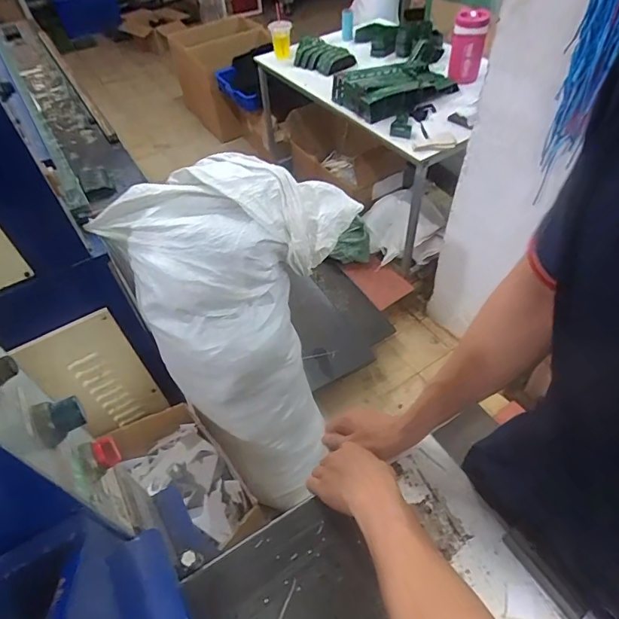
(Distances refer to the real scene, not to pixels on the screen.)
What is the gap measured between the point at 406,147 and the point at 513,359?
129.2cm

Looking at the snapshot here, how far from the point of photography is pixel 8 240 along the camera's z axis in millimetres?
777

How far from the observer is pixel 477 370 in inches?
20.12

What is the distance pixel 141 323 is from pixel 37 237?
370 millimetres

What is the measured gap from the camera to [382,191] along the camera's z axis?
214.6cm

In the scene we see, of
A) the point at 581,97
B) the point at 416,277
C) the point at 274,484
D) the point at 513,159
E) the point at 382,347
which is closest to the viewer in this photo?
the point at 581,97

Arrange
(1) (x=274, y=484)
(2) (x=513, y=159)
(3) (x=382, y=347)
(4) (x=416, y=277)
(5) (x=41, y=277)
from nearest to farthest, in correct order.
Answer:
(5) (x=41, y=277) < (2) (x=513, y=159) < (1) (x=274, y=484) < (3) (x=382, y=347) < (4) (x=416, y=277)

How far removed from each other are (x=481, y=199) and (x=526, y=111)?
0.850 ft

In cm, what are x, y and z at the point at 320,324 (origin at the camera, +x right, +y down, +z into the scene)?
(4.3, 6.1, 174.8)

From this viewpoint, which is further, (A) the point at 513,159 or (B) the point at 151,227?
(A) the point at 513,159

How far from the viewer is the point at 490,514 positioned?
21.79 inches

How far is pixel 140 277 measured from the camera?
0.94 meters

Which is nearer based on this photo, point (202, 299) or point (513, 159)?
point (202, 299)

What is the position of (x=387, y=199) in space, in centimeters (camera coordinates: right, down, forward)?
(38.3, -54.2, 215.6)

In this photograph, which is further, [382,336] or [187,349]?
[382,336]

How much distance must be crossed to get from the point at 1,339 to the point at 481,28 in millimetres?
1932

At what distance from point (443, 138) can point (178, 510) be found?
4.732 feet

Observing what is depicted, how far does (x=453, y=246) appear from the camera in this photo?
1.47m

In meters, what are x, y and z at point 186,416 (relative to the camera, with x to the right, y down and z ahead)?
(-0.349, 0.304, 1.246)

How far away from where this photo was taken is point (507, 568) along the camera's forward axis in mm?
518

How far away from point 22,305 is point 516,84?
1.26 meters

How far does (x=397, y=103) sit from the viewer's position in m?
1.70

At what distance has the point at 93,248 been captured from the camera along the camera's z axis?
893 millimetres
